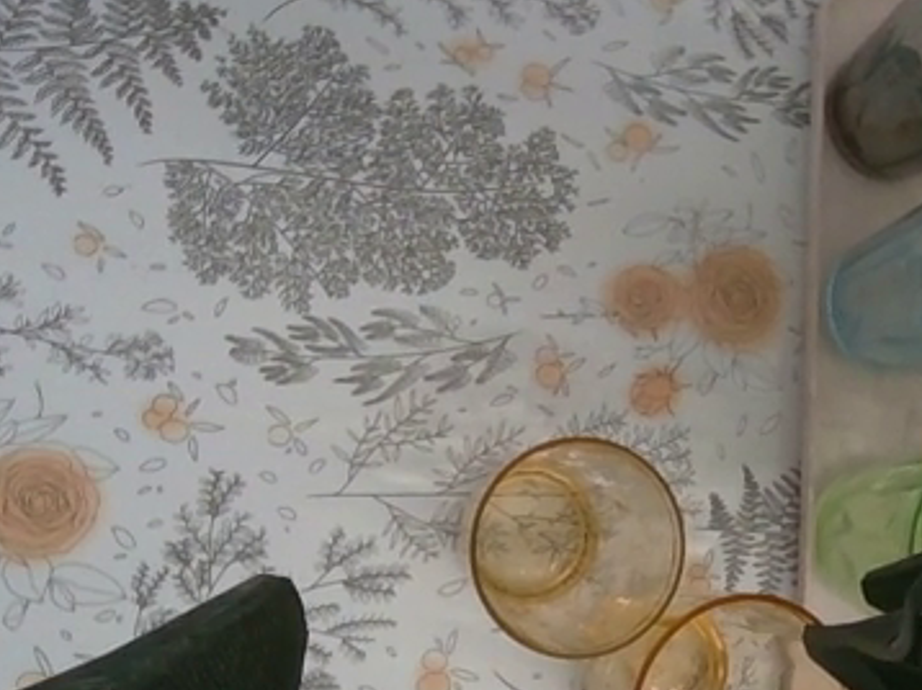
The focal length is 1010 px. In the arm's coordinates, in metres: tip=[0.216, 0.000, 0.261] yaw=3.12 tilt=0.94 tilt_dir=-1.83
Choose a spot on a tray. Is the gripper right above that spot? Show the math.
Tray: pixel (864, 418)
Where the gripper would land: (413, 540)
Error right in the picture ≈ 0.198 m
Error up in the picture ≈ 0.052 m
Picture right, in the arm's axes = (cos(yaw), sin(yaw)) = (cos(3.12), sin(3.12)) = (-1.000, 0.022)
Picture up, in the arm's axes = (-sin(yaw), cos(yaw)) = (-0.022, -1.000)
Move = error right × picture right + error up × picture up = 0.198 × (-1.000, 0.022) + 0.052 × (-0.022, -1.000) = (-0.199, -0.048) m
Target = tip + move = (0.216, 0.000) + (-0.199, -0.048) = (0.017, -0.048) m
Length of the move = √((-0.199)² + (-0.048)²) = 0.205 m
Lined up (within 0.02 m)? 0.205 ≥ 0.02, so no
